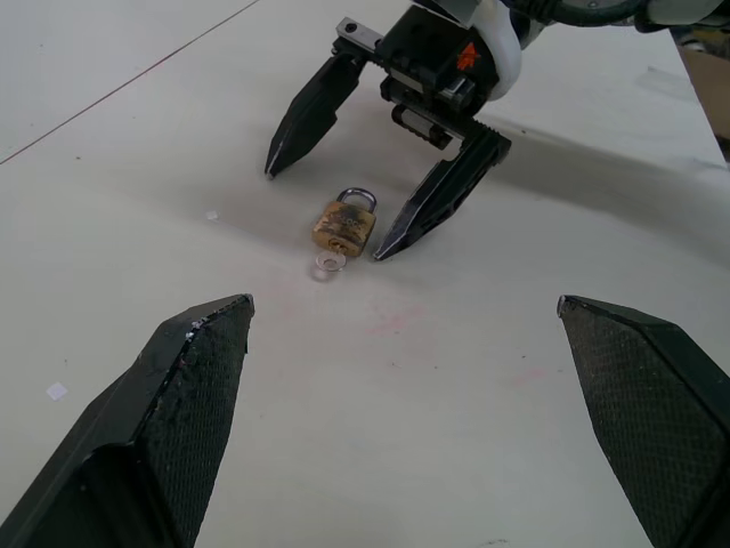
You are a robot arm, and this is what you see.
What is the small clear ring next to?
The padlock.

Of the padlock seen at (345, 224) and the spot at (484, 369), which one is farther from the camera?
The padlock seen at (345, 224)

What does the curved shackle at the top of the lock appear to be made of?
It seems to be made of shiny silver-coloured metal.

Looking at this photo, would you say the spot at (460, 430) is nearer to the camera than the spot at (193, 316)?
No

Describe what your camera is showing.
Another robot gripper with two pointed black fingers is positioned around a small worn padlock on a whitish table, with your own dark gripper fingers visible at the left and right edges.

